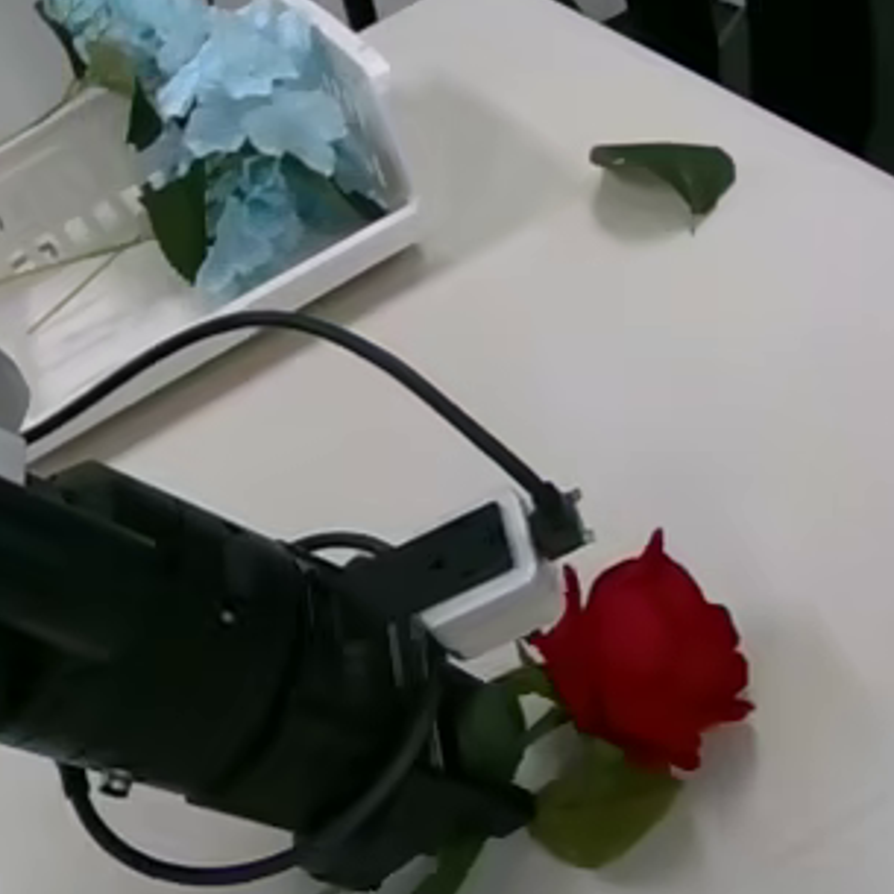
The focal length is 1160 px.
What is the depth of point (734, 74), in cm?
211.7
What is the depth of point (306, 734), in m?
0.34
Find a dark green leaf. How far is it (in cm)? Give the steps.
Pixel: (599, 807)
Endpoints: (560, 857), (635, 766)
Size in the image = sqrt((635 - 560)**2 + (857 - 766)**2) = 118 px
Physical size ~ 4.3 cm
Depth = focal length * physical size / size in the image = 1160 * 4.3 / 118 = 42.3 cm
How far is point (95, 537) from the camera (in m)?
0.30
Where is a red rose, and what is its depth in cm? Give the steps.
Pixel: (646, 658)
Endpoints: (573, 716), (708, 604)
Size in the image = sqrt((708 - 573)**2 + (716 - 604)**2) = 175 px
Physical size ~ 6.2 cm
Depth = focal length * physical size / size in the image = 1160 * 6.2 / 175 = 41.1 cm
